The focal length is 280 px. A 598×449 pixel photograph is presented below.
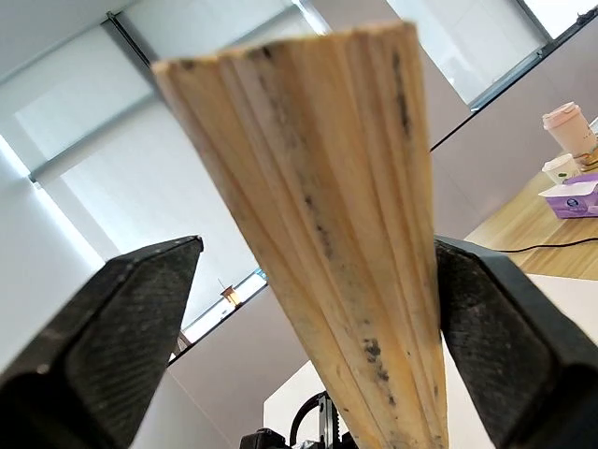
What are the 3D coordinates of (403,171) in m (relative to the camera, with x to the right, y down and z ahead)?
(0.021, -0.013, 0.061)

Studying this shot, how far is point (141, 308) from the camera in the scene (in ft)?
0.219

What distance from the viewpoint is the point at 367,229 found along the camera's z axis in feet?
0.212

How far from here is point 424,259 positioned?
0.072 metres

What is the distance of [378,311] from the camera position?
0.236 feet

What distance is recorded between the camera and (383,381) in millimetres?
81

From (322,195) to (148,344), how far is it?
0.056 metres

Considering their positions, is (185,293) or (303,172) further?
(185,293)

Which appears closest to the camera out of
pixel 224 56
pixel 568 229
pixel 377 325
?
pixel 224 56

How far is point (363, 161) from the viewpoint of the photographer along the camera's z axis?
60 millimetres

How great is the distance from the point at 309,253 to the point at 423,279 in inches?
1.22

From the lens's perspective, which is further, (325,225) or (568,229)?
(568,229)

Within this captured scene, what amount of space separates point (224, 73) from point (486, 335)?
77mm

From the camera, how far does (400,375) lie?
80 millimetres

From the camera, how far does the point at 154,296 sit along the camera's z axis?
0.071m

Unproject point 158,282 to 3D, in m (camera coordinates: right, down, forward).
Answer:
(-0.038, 0.013, 0.073)

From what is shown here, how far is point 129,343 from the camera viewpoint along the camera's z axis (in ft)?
0.208

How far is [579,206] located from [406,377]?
0.807 m

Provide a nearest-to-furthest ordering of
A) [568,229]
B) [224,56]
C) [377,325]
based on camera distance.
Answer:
[224,56], [377,325], [568,229]

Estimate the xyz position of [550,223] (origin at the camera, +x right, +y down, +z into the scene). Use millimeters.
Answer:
(618, -23, 714)

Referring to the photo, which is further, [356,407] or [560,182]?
[560,182]

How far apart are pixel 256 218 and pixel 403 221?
0.034 meters

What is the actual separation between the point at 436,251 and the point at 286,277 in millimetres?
40
